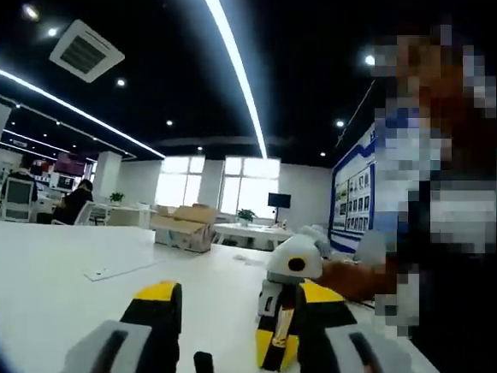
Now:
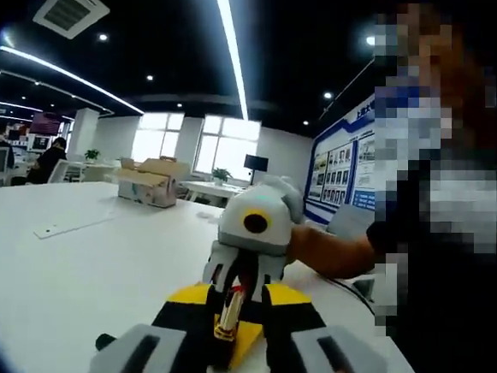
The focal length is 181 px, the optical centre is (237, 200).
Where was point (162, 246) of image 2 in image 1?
[211, 287]
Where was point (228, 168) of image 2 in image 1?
[253, 209]
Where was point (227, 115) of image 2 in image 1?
[247, 155]
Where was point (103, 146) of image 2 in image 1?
[126, 189]
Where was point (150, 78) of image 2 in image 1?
[169, 123]
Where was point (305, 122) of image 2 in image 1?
[322, 154]
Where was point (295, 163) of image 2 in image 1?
[317, 196]
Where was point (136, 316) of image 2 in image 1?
[203, 343]
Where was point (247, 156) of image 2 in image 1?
[270, 194]
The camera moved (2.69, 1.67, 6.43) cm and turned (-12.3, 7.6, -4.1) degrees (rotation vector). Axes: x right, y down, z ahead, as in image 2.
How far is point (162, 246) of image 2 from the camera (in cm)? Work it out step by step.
In image 1: (211, 287)
Lens distortion: too large to triangulate
Depth by eye ≈ 33.6 cm
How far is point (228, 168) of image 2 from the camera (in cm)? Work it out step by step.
In image 1: (253, 209)
Lens distortion: small
With the camera's turn undone = (253, 209) rotated by (12.3, -7.6, 4.1) degrees = (230, 170)
Disparity in x = 230 - 228 = 2 px, too small to triangulate
Depth by eye ≈ 497.0 cm
